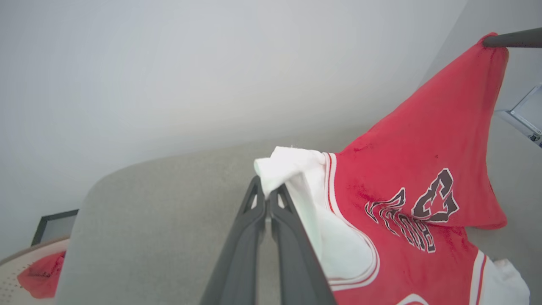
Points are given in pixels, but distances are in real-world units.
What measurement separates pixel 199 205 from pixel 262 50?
0.341 meters

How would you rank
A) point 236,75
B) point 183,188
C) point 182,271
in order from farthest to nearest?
1. point 236,75
2. point 183,188
3. point 182,271

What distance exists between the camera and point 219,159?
422 mm

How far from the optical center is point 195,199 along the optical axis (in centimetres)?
36.0

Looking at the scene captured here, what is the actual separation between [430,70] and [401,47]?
0.546ft

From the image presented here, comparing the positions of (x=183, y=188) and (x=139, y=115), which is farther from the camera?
(x=139, y=115)

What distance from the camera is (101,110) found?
470mm

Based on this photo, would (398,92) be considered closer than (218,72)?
No

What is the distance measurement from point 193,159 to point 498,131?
2.589 feet

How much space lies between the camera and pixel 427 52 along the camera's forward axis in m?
0.555

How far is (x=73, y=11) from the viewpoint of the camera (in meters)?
0.327

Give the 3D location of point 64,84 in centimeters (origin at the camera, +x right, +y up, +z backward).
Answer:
(-42.7, 12.6, -41.0)

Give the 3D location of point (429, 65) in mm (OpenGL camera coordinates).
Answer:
(458, 232, -587)

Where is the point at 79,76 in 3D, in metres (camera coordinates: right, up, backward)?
(-0.387, 0.141, -0.406)

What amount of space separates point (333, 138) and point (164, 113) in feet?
1.359

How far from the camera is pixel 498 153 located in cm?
46.7

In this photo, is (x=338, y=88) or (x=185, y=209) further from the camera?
(x=338, y=88)

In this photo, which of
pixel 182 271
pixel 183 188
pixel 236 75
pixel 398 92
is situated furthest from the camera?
pixel 398 92

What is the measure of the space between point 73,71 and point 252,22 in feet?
1.217

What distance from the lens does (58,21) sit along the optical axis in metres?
0.332

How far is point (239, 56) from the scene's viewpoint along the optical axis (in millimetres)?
452

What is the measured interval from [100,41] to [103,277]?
39.7cm

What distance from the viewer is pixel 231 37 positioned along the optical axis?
0.418 meters
